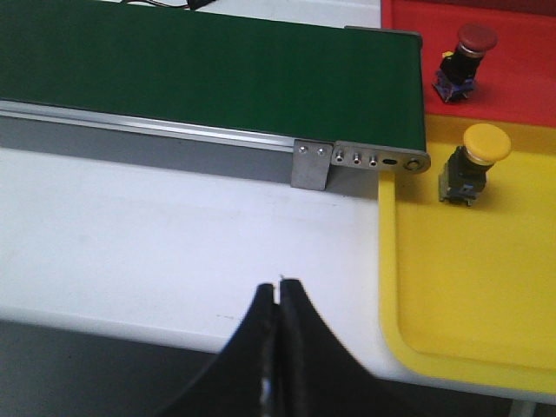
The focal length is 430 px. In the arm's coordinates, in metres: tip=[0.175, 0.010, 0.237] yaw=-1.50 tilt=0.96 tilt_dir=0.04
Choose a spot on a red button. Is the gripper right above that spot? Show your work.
Red button: at (478, 38)
Where the gripper would land: below the image
Gap right in the image ≈ 0.198 m
Gap up in the image ≈ 0.322 m
Image right, in the arm's axes = (cos(yaw), sin(yaw)) = (cos(-1.50), sin(-1.50)) = (0.071, -0.997)
Image up, in the arm's axes = (-sin(yaw), cos(yaw)) = (0.997, 0.071)
Move = gap right × image right + gap up × image up = 0.198 × (0.071, -0.997) + 0.322 × (0.997, 0.071) = (0.335, -0.175) m
Goal = tip + move = (0.175, 0.010) + (0.335, -0.175) = (0.510, -0.165) m
Length of the move = √(0.335² + (-0.175)²) = 0.378 m
Lined up (within 0.02 m)? 0.378 ≥ 0.02, so no
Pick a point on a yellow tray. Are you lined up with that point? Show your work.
Yellow tray: at (467, 273)
Where the gripper would land: below the image
Gap right in the image ≈ 0.163 m
Gap up in the image ≈ 0.113 m
Image right, in the arm's axes = (cos(yaw), sin(yaw)) = (cos(-1.50), sin(-1.50)) = (0.071, -0.997)
Image up, in the arm's axes = (-sin(yaw), cos(yaw)) = (0.997, 0.071)
Move = gap right × image right + gap up × image up = 0.163 × (0.071, -0.997) + 0.113 × (0.997, 0.071) = (0.124, -0.154) m
Goal = tip + move = (0.175, 0.010) + (0.124, -0.154) = (0.299, -0.144) m
Length of the move = √(0.124² + (-0.154)²) = 0.198 m
Lined up (within 0.02 m)? 0.198 ≥ 0.02, so no
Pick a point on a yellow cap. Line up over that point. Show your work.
Yellow cap: at (487, 142)
Where the gripper would land: below the image
Gap right in the image ≈ 0.171 m
Gap up in the image ≈ 0.191 m
Image right, in the arm's axes = (cos(yaw), sin(yaw)) = (cos(-1.50), sin(-1.50)) = (0.071, -0.997)
Image up, in the arm's axes = (-sin(yaw), cos(yaw)) = (0.997, 0.071)
Move = gap right × image right + gap up × image up = 0.171 × (0.071, -0.997) + 0.191 × (0.997, 0.071) = (0.203, -0.157) m
Goal = tip + move = (0.175, 0.010) + (0.203, -0.157) = (0.378, -0.147) m
Length of the move = √(0.203² + (-0.157)²) = 0.257 m
Lined up already (within 0.02 m)? 0.257 ≥ 0.02, so no
